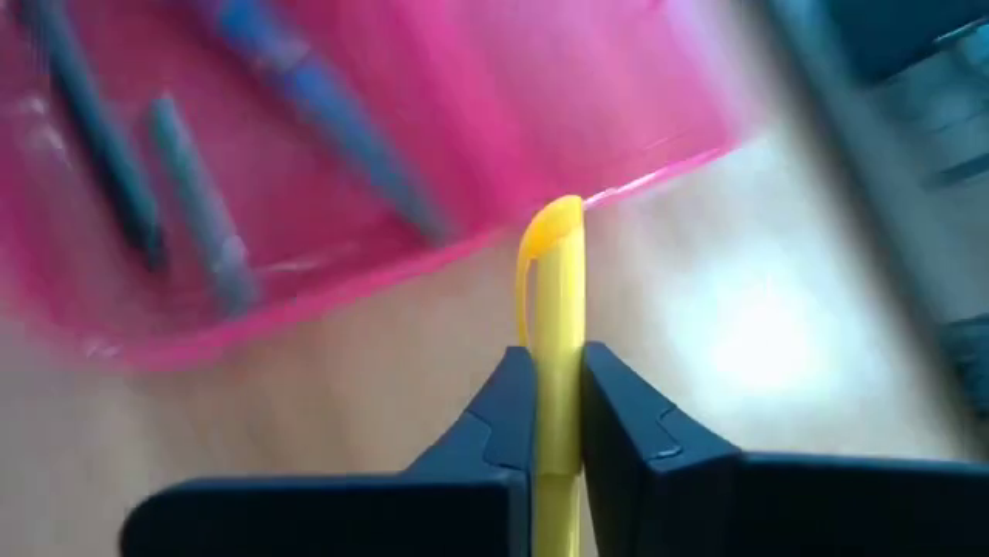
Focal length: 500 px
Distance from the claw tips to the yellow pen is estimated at 3 centimetres.
